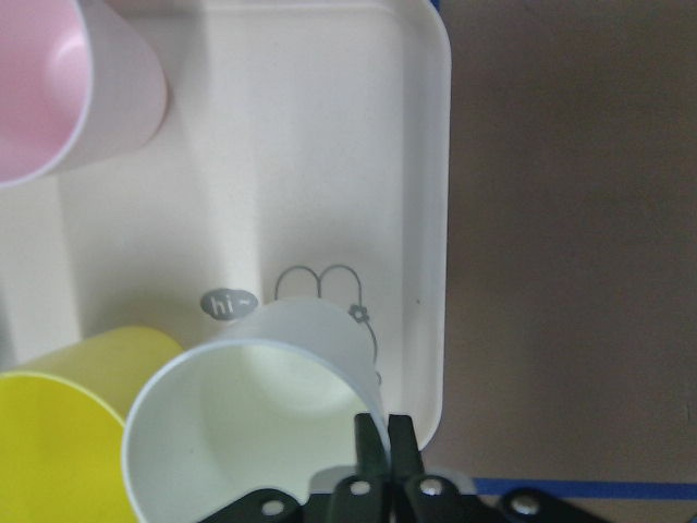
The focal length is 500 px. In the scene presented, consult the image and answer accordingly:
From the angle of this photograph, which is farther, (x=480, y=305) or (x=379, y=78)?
(x=480, y=305)

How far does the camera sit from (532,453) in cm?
26.1

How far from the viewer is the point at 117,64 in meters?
0.163

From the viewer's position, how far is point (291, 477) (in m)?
0.196

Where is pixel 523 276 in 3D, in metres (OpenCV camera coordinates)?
(0.082, 0.006, 0.241)

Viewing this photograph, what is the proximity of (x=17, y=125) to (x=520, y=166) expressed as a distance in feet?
0.691

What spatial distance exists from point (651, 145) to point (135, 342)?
246mm

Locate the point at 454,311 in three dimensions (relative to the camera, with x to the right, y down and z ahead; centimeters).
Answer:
(5.0, 2.3, 24.6)

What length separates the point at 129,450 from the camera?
15.2cm

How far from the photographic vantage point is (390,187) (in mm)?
231

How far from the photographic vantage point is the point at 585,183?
0.231 m

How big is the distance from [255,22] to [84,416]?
191 millimetres

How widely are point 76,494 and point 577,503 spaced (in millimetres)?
243

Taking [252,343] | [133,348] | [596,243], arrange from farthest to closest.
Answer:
[596,243], [133,348], [252,343]

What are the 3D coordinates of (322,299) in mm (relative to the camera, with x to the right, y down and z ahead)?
(-13, 17, 241)

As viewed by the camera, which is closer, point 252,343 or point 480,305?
point 252,343

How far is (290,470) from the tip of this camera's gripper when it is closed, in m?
0.058

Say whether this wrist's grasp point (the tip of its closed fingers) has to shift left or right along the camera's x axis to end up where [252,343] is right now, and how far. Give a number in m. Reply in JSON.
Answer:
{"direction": "left", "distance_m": 0.042}

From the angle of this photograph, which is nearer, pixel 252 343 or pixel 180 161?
pixel 252 343

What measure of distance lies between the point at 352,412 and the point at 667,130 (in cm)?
18.7

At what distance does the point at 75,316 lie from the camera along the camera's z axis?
0.249m

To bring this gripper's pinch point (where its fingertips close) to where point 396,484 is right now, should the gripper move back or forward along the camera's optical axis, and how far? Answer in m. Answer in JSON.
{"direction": "back", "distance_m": 0.035}

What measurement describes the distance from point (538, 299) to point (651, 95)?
10.3 cm

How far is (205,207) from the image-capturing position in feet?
0.774

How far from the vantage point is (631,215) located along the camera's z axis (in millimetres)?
233

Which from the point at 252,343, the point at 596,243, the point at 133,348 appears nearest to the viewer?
the point at 252,343

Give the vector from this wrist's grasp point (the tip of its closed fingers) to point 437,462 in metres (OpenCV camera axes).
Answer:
(0.033, 0.047, 0.104)
